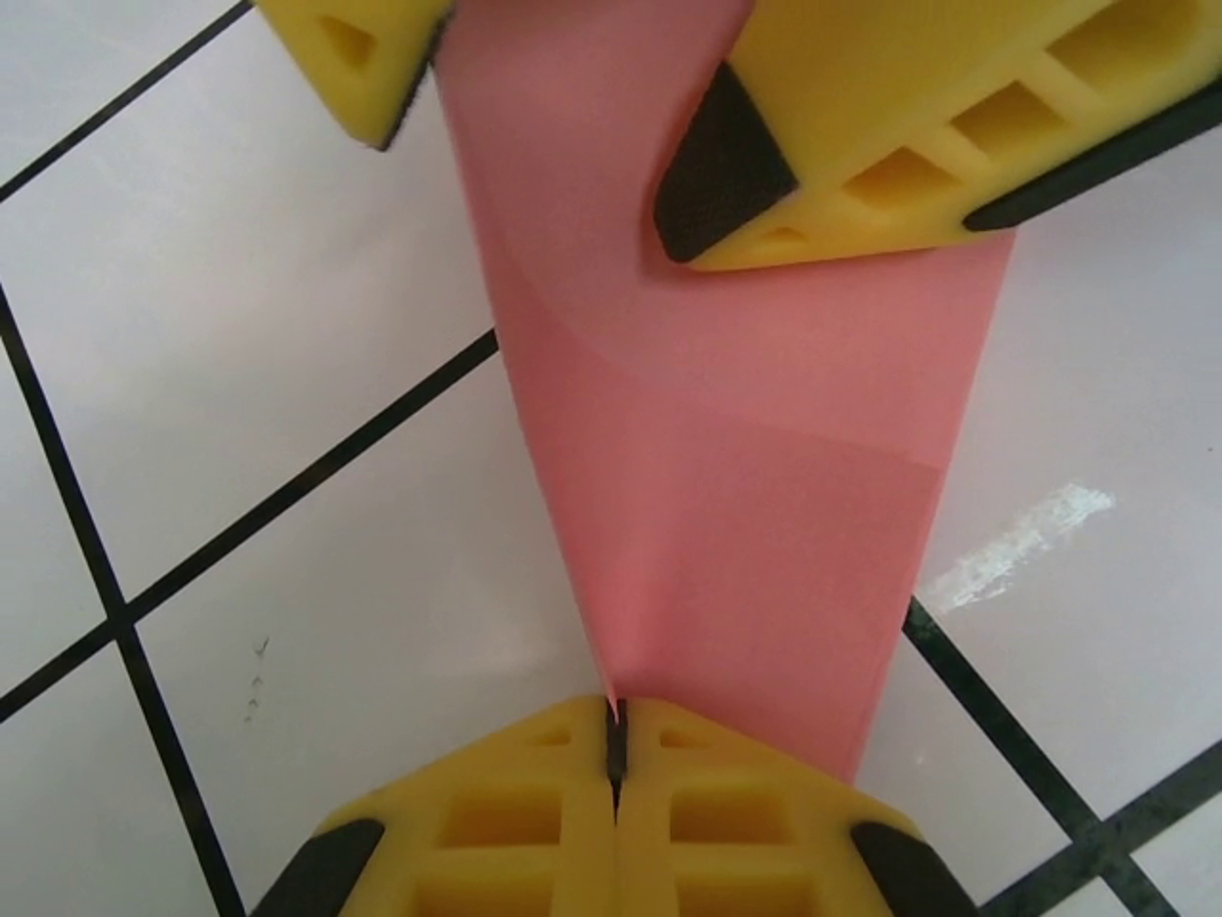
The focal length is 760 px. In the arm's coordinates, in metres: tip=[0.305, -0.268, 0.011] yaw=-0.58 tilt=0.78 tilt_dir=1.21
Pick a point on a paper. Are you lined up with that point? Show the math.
Paper: pixel (739, 434)
Spot straight below the gripper: (627, 735)
Offset right in the picture ≈ 0.017 m
Offset up in the picture ≈ 0.040 m
Picture right, in the arm's axes = (cos(yaw), sin(yaw)) = (cos(-0.58), sin(-0.58)) = (0.836, -0.548)
Picture up, in the arm's axes = (-sin(yaw), cos(yaw)) = (0.548, 0.836)
Move = offset right × picture right + offset up × picture up = 0.017 × (0.836, -0.548) + 0.040 × (0.548, 0.836) = (0.036, 0.024) m
Goal = tip + move = (0.305, -0.268) + (0.036, 0.024) = (0.341, -0.244) m
Distance to move = √(0.036² + 0.024²) = 0.043 m
Lined up (within 0.02 m)? 0.043 ≥ 0.02, so no
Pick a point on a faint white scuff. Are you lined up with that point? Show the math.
Faint white scuff: pixel (982, 574)
Spot straight below the gripper: (627, 735)
Offset right in the picture ≈ 0.045 m
Offset up in the picture ≈ 0.020 m
Picture right, in the arm's axes = (cos(yaw), sin(yaw)) = (cos(-0.58), sin(-0.58)) = (0.836, -0.548)
Picture up, in the arm's axes = (-sin(yaw), cos(yaw)) = (0.548, 0.836)
Move = offset right × picture right + offset up × picture up = 0.045 × (0.836, -0.548) + 0.020 × (0.548, 0.836) = (0.049, -0.008) m
Goal = tip + move = (0.305, -0.268) + (0.049, -0.008) = (0.354, -0.276) m
Distance to move = √(0.049² + (-0.008)²) = 0.050 m
Lined up (within 0.02 m)? 0.050 ≥ 0.02, so no
